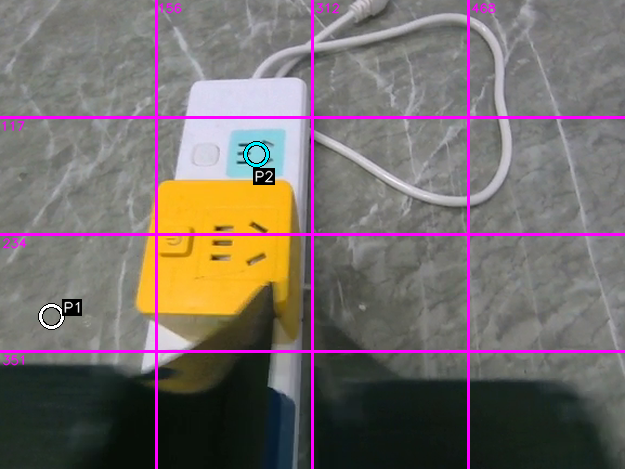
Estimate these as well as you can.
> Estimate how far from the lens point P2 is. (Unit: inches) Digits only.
10.1
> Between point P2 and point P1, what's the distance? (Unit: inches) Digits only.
6.3
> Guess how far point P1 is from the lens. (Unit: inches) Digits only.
10.0
